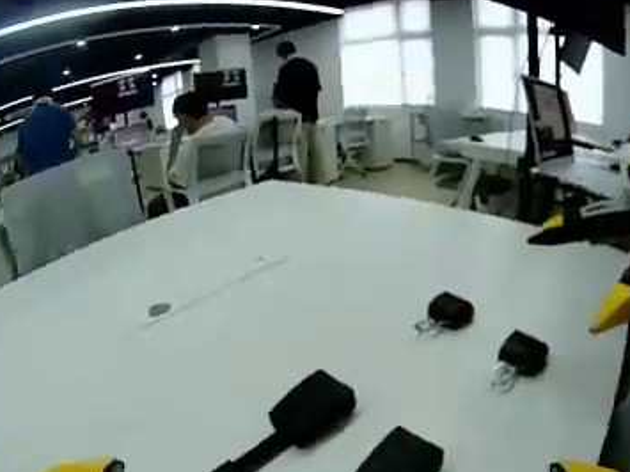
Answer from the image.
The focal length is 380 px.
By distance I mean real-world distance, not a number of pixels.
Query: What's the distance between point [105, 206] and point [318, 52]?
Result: 551.7 centimeters
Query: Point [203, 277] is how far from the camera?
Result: 65.7 centimeters
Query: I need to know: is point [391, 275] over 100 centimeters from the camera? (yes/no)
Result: no
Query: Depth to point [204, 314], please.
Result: 53.4 centimeters
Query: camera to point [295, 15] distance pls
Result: 522.0 centimeters
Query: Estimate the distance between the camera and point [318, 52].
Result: 568.8 centimeters
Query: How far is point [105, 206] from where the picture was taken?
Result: 107.2 centimeters
